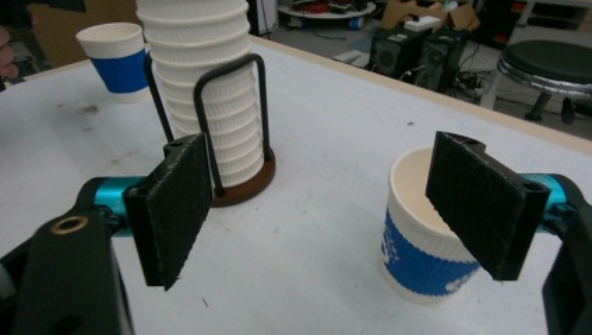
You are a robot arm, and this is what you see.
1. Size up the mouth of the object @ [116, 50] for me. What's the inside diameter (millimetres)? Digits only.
71
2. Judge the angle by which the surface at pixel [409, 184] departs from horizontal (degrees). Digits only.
88
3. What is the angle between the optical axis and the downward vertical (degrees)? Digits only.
49
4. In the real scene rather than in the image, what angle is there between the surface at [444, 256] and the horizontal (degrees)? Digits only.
84
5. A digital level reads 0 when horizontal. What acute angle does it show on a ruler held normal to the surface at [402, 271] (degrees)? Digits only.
5
